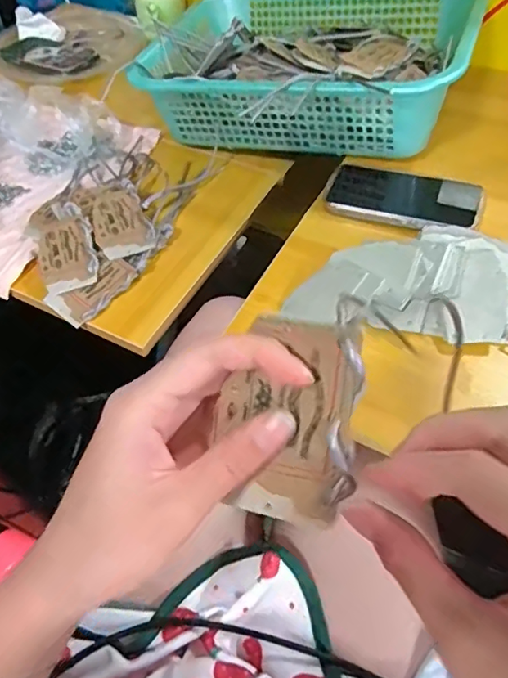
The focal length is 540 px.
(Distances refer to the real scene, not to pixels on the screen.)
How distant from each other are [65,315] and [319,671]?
38.2 centimetres

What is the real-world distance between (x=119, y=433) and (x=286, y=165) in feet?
1.863

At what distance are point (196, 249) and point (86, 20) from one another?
2.040 ft

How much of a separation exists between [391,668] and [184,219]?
1.566ft

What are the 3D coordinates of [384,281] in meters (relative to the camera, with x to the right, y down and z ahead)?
(0.114, -0.050, 0.470)

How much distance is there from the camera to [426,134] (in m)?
0.585

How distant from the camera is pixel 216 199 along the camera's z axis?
0.646 meters

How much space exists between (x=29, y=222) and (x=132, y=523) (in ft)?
1.687

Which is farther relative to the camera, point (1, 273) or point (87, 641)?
point (1, 273)

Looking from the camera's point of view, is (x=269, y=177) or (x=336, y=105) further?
(x=269, y=177)

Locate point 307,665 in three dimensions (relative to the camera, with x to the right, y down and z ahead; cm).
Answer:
(3.9, 23.6, 39.3)

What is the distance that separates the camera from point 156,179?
68.0 centimetres

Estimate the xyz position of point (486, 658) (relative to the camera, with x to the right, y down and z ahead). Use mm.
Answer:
(67, 92, 156)

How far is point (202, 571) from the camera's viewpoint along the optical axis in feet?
1.438

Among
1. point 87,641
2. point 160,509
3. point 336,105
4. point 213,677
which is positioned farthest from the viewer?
point 336,105

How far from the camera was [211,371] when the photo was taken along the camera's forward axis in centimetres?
20.9

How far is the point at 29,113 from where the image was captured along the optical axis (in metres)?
0.692

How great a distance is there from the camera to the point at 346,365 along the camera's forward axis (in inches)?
8.10

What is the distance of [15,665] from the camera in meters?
0.227

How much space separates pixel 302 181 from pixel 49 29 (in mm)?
564

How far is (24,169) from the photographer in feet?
2.276

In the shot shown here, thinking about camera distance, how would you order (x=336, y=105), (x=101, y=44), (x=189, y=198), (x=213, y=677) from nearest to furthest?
1. (x=213, y=677)
2. (x=336, y=105)
3. (x=189, y=198)
4. (x=101, y=44)

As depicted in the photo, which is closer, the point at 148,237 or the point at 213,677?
the point at 213,677
